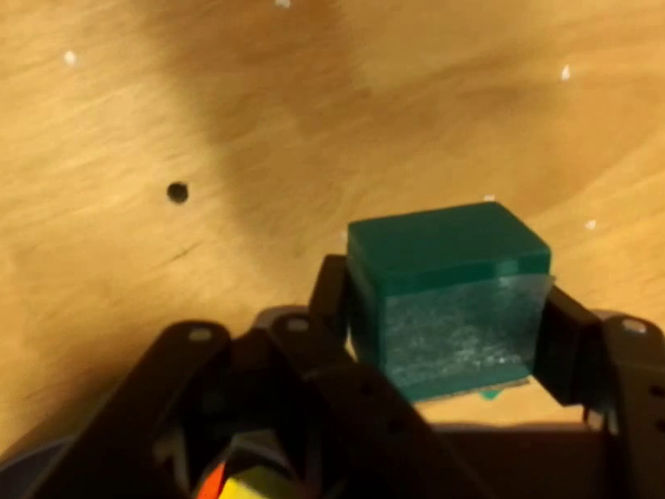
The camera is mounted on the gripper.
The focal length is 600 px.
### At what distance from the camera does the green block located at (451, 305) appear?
13.6 centimeters

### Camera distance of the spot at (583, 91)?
25.3 centimeters

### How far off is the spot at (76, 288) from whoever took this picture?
26.0 centimeters

